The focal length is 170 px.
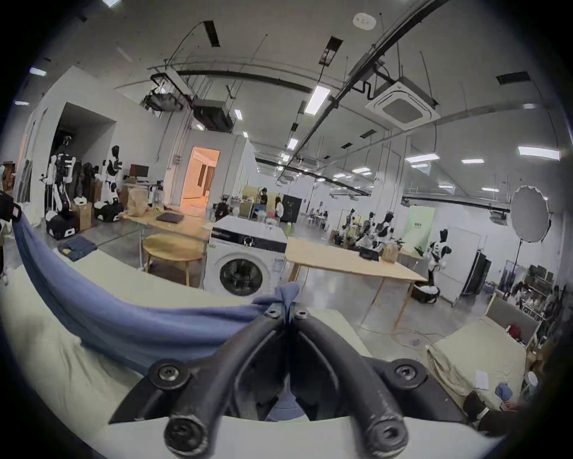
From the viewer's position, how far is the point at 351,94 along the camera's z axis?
13.113ft

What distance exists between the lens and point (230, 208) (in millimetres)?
2606

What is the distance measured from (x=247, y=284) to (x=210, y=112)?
16.599 feet

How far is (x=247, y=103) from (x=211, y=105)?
2.86 metres

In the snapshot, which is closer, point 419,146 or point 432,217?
point 432,217

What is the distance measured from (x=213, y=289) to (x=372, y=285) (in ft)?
9.87

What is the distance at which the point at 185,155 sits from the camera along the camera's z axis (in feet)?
16.77

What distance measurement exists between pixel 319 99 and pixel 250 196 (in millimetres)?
5161

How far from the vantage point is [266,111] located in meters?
6.38

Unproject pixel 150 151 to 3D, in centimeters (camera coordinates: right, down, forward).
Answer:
(-449.4, -258.0, 403.8)

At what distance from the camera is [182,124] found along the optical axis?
439.5cm

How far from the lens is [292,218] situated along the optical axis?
7812 millimetres

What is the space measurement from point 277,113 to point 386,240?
671.1 cm

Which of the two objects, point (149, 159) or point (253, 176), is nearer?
point (149, 159)

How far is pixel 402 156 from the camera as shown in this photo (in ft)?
17.18

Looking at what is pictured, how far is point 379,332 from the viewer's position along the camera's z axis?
1.57 metres

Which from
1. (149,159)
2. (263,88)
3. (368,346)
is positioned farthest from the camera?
(263,88)

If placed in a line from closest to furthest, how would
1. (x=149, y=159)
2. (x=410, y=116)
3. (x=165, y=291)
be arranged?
(x=165, y=291)
(x=410, y=116)
(x=149, y=159)

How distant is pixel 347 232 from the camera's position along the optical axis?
6.07 metres

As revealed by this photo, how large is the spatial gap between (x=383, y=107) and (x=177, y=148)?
6.10 m

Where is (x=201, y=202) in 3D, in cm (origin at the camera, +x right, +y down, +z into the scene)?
(-340.3, -108.8, 620.2)

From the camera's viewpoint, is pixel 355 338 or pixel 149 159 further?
pixel 149 159

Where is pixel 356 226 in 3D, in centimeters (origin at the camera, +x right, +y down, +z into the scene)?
(266.7, -12.6, 612.6)
